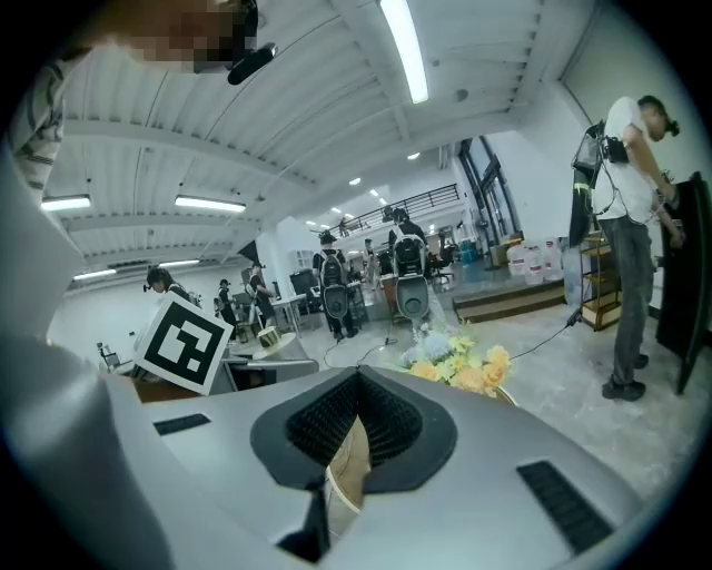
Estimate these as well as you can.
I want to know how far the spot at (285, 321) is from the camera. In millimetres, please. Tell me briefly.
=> The camera is separated from the spot at (285, 321) by 3710 mm.
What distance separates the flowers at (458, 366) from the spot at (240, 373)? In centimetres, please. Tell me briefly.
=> The real-world distance between the flowers at (458, 366) and the spot at (240, 373) is approximately 33.6 cm.
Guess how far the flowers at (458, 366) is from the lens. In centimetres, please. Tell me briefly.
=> Measured from the camera, the flowers at (458, 366) is 26.6 cm away.
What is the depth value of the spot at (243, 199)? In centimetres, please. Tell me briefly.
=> The z-distance from the camera to the spot at (243, 199) is 257.6 cm.
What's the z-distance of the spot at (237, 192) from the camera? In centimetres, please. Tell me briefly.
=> In this image, the depth of the spot at (237, 192) is roughly 229.6 cm.
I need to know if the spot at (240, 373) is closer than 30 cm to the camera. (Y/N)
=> Y
